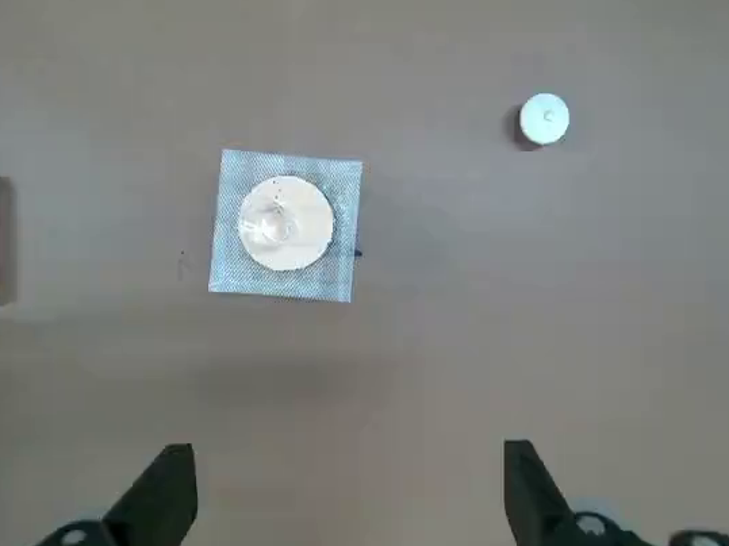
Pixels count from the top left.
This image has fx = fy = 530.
Question: how much to move the arm left or right and up or down so it lines up with the stand at (x=283, y=225)
A rough figure will do.
Answer: left 3 inches, then up 2 inches

Question: Along the gripper's forward direction, how far do the fingertips have left to the stand at (x=283, y=225)? A rough figure will do.
Answer: approx. 12 inches

